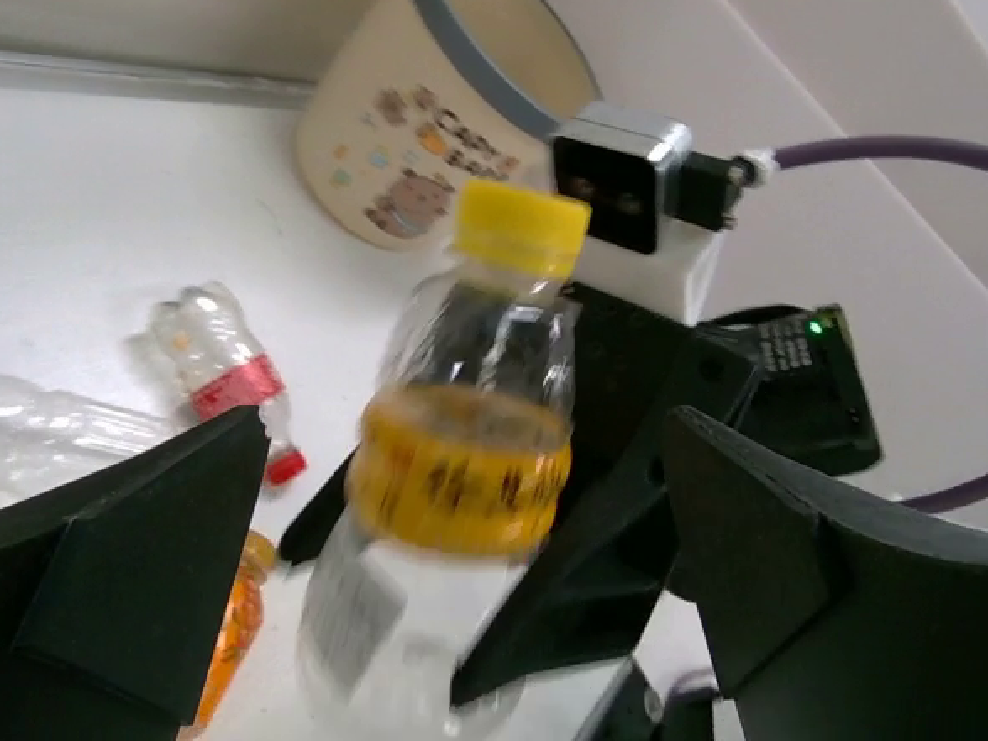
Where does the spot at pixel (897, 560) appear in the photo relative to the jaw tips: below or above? below
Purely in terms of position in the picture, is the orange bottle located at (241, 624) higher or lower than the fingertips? lower
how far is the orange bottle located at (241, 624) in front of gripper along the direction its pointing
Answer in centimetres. 3.5
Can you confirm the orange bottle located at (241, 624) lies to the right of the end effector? no
